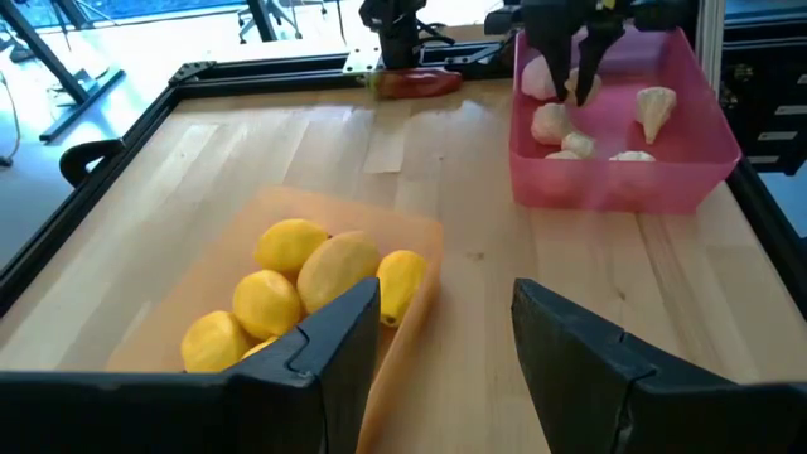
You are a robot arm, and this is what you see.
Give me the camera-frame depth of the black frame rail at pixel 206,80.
66.9 centimetres
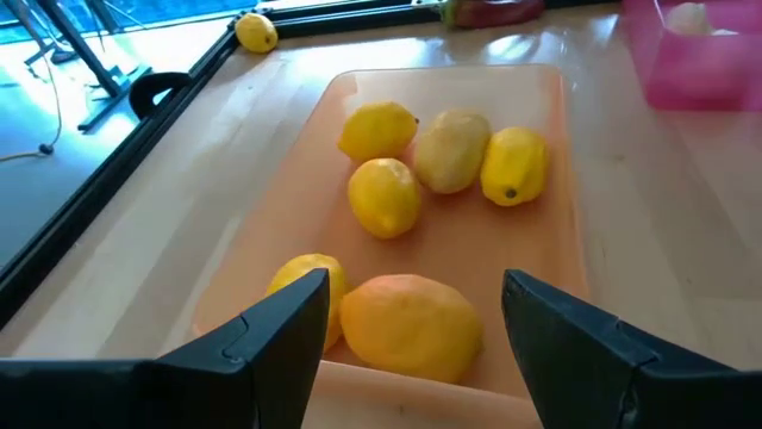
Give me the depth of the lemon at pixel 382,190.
25.7 centimetres
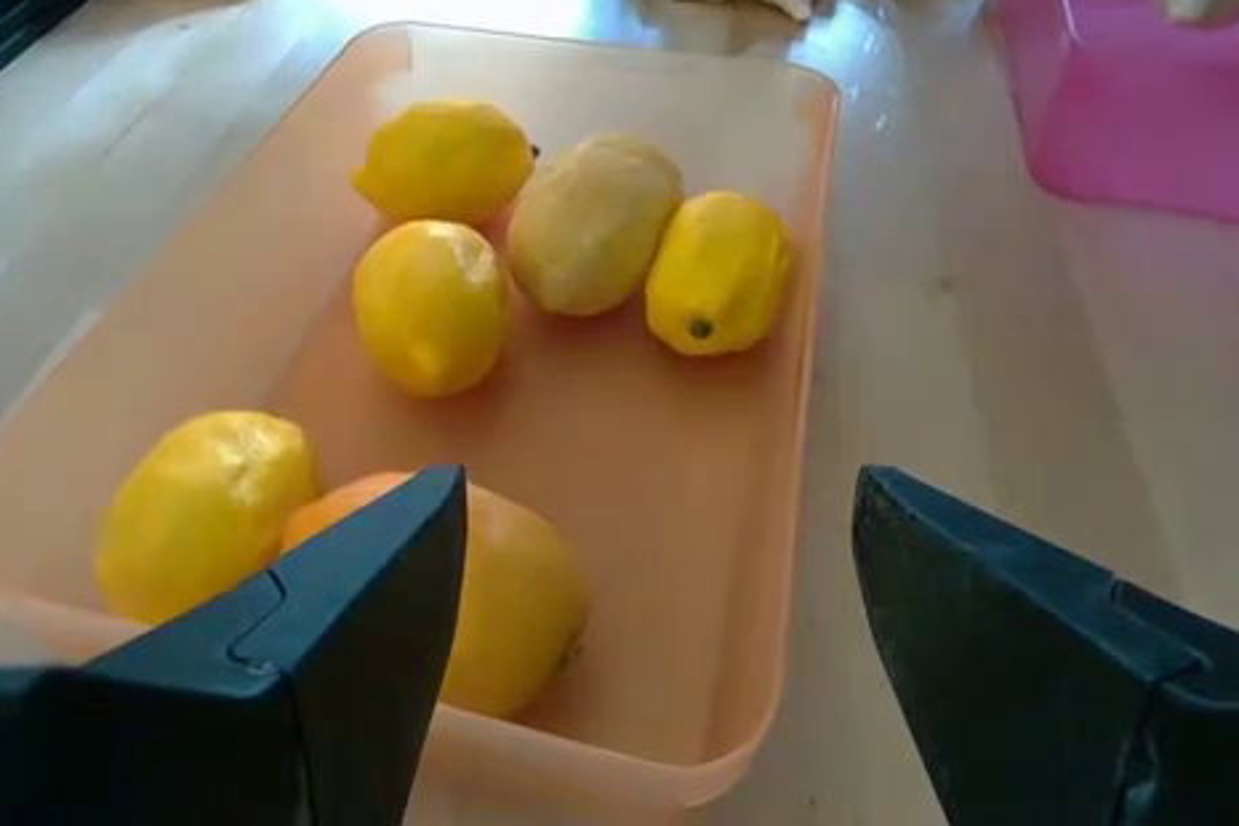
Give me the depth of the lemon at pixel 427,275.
26.8 centimetres
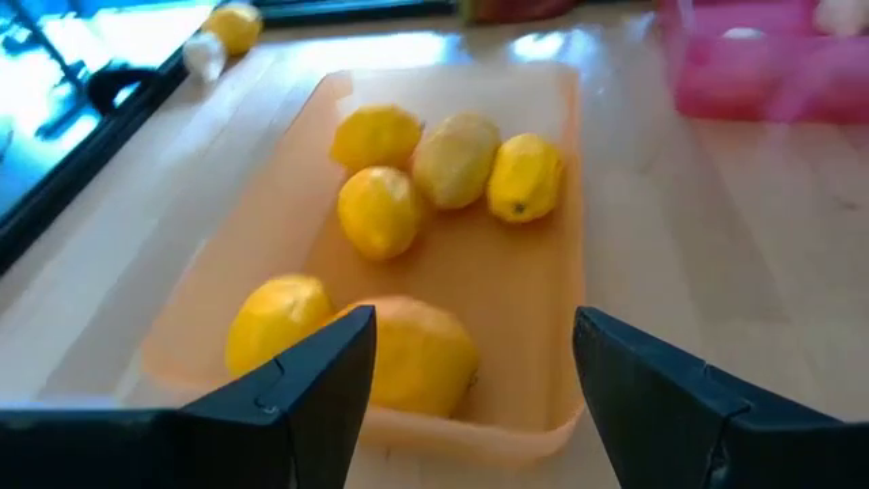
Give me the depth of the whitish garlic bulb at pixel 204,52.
49.4 centimetres
